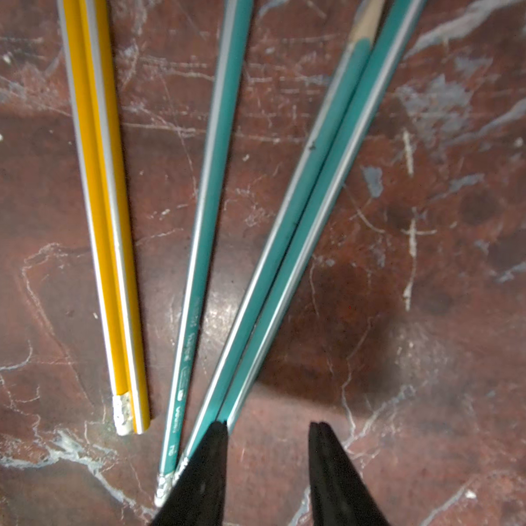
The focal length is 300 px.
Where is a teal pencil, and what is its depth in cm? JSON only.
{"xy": [319, 214], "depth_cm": 9.0}
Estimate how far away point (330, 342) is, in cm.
10.5
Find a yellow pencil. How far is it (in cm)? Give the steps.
Position in the image: (85, 31)
Edge pixels: (88, 218), (128, 213)
Apparent span = √((128 - 88)² + (218 - 213)²) = 40 px
Real span ≈ 1.3 cm
Distance = focal length × real span / apparent span = 300 × 1.3 / 40 = 9.8 cm
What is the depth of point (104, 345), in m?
0.126
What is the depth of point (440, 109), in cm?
8.1
